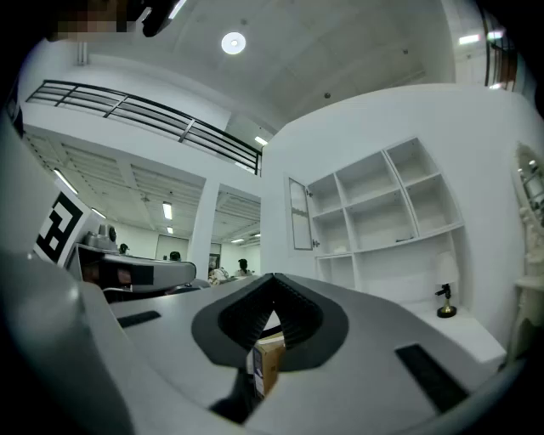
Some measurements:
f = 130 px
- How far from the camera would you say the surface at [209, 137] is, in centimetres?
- 231.5 centimetres.
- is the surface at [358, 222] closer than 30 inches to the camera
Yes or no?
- no
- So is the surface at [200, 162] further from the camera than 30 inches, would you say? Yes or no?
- yes
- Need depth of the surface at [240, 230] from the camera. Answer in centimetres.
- Maybe 507.9 centimetres.
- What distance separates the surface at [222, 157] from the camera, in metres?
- Estimated at 2.444 metres.
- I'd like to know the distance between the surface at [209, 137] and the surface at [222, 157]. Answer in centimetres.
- I get 54.6 centimetres.
